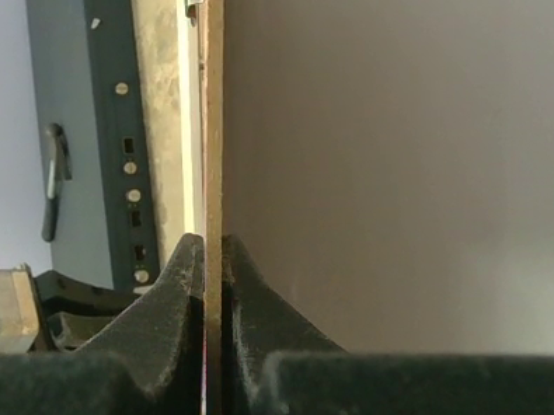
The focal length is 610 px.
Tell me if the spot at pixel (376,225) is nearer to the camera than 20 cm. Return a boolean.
False
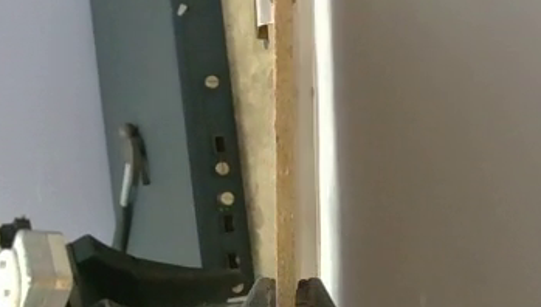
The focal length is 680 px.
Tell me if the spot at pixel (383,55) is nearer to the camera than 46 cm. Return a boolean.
True
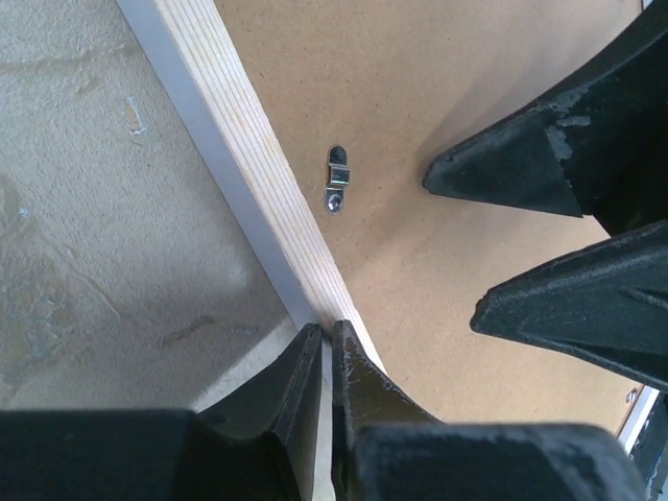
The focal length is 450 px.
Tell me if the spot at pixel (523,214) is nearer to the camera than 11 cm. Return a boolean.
False
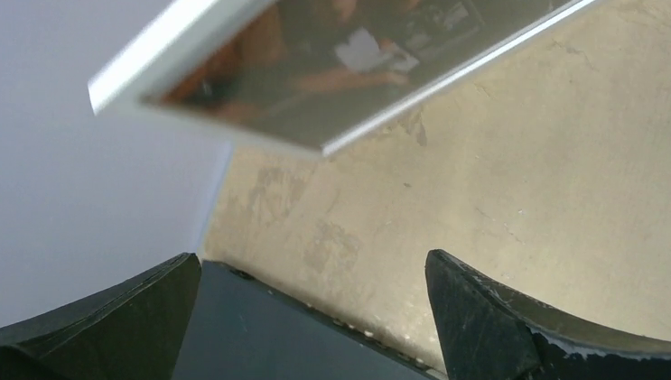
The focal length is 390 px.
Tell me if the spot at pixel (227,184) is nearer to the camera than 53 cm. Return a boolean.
False
